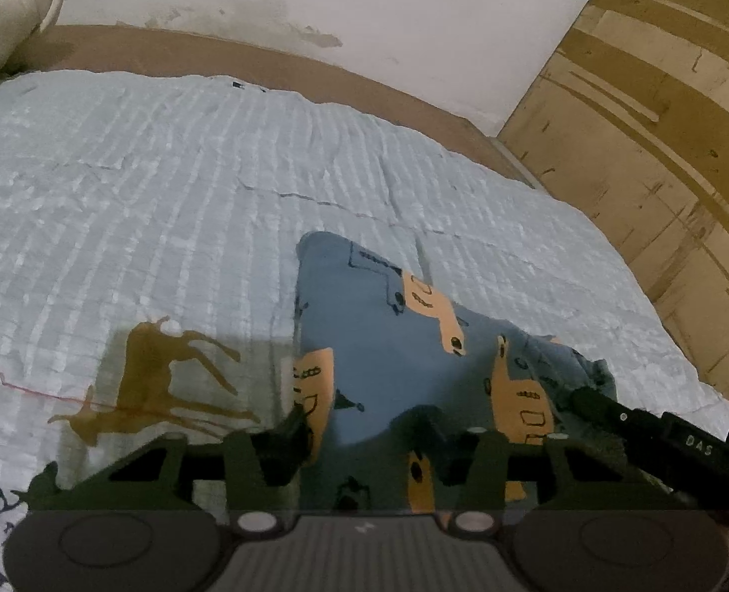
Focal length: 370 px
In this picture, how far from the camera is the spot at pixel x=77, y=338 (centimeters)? About 14.1 centimeters from the camera.
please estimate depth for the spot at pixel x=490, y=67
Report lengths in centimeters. The depth is 117.4 centimeters.
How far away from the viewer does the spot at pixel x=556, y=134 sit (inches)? Somewhere near 43.2 inches.
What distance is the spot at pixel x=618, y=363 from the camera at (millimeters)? I'd say 359 millimeters.
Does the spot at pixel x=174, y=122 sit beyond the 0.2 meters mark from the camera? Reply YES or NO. YES
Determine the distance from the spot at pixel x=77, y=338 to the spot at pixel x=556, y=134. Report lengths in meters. Around 1.386 meters.
